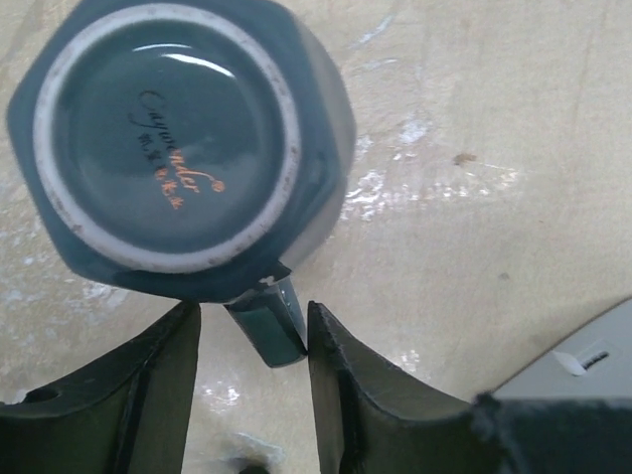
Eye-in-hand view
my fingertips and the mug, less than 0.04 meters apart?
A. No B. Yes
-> A. No
